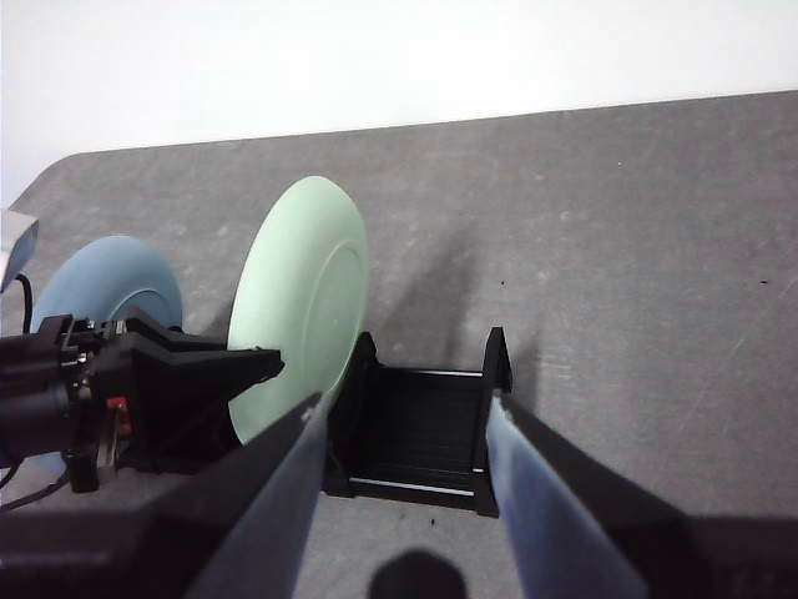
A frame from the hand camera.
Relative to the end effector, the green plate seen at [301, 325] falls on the left.
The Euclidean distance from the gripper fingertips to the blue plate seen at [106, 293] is thirty-six centimetres.
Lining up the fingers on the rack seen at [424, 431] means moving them one centimetre to the right and twenty centimetres down.
